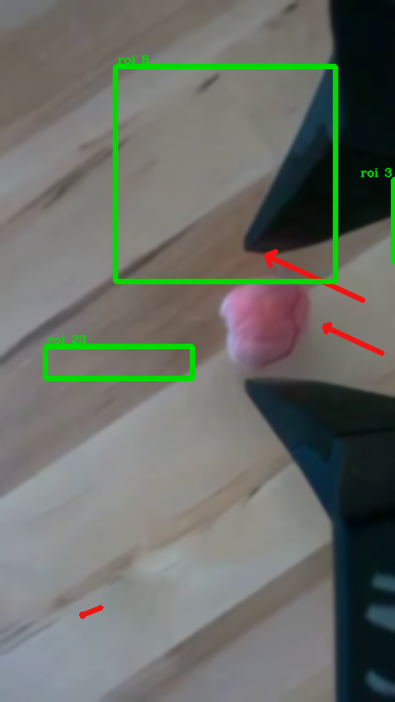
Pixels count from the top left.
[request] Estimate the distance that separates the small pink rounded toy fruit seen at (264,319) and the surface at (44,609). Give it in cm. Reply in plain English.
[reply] The distance is about 13.7 cm.
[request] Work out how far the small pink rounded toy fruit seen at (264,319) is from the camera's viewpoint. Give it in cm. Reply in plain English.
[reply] It's roughly 11.6 cm from the lens.
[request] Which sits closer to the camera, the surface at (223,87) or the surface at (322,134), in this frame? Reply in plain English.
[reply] I'd say the surface at (322,134).
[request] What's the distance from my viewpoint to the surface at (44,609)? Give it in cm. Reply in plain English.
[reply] Maybe 13.5 cm.
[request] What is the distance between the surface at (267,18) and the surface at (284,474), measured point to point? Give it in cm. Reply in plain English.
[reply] Best guess: 16.5 cm.
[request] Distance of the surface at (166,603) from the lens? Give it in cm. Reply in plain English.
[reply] Roughly 13.7 cm from the viewpoint.
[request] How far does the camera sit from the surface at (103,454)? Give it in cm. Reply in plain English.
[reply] Roughly 13.2 cm from the viewpoint.
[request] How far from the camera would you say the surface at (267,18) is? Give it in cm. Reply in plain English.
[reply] About 12.4 cm from the camera.
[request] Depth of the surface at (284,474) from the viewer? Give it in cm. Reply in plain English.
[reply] Roughly 13.6 cm.
